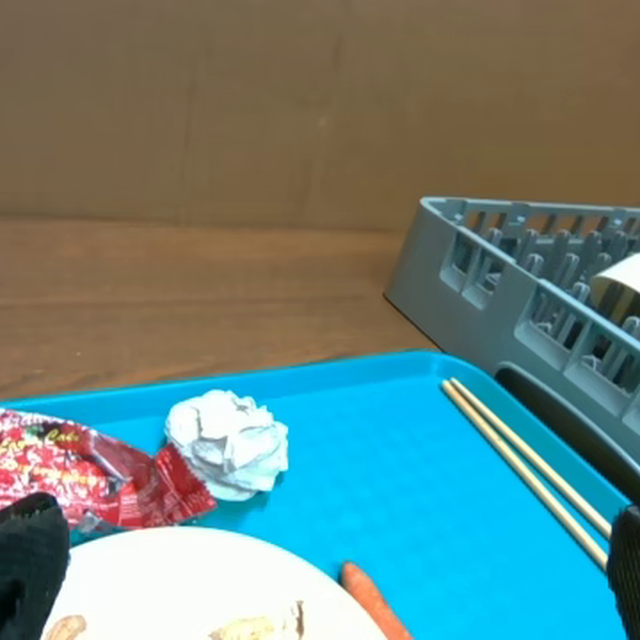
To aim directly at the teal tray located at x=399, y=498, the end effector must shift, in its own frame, down.
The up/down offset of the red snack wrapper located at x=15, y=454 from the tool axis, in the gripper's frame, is 0.109 m down.
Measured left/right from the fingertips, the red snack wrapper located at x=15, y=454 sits 0.158 m left.
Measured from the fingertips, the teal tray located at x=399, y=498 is 0.264 m away.
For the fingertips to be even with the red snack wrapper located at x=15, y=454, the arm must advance 0.151 m.
